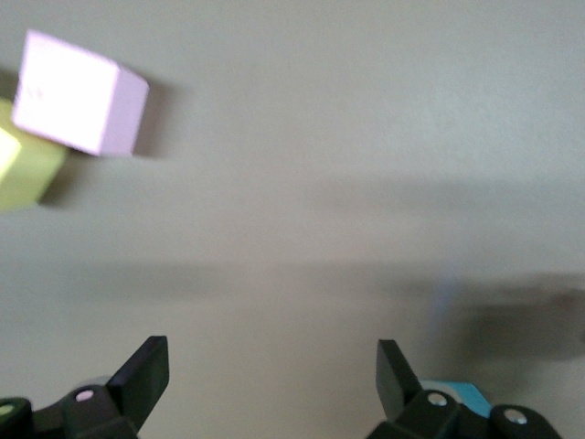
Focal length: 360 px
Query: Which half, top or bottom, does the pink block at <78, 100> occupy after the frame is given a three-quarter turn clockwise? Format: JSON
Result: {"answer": "bottom"}
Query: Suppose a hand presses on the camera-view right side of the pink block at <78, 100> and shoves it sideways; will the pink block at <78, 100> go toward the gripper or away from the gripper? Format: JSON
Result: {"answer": "away from the gripper"}
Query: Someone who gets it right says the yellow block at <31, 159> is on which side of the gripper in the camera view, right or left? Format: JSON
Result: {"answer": "left"}
